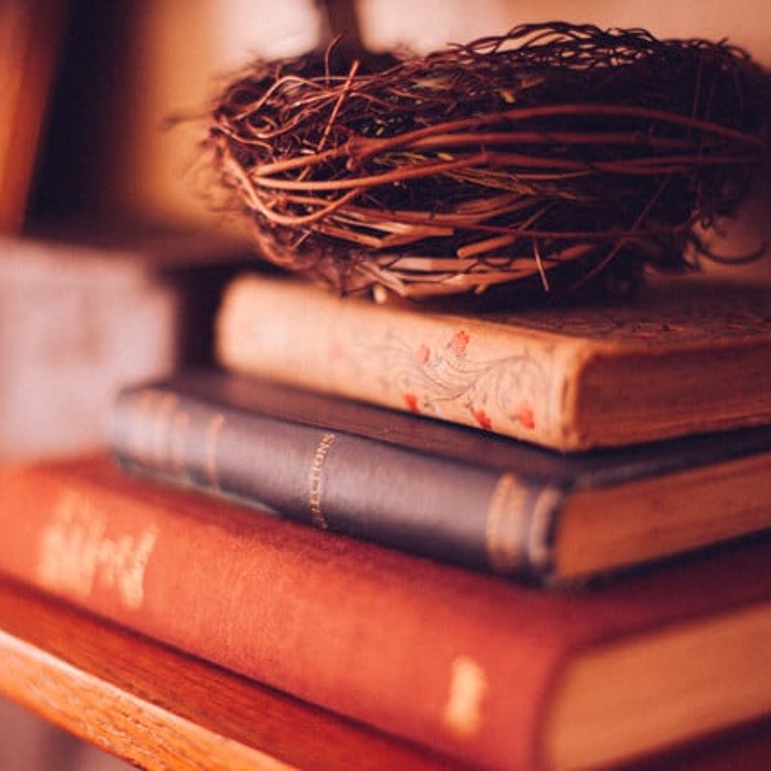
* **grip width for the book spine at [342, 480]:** 25 millimeters
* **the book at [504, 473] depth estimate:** 441 millimeters
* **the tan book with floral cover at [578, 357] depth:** 445 millimeters
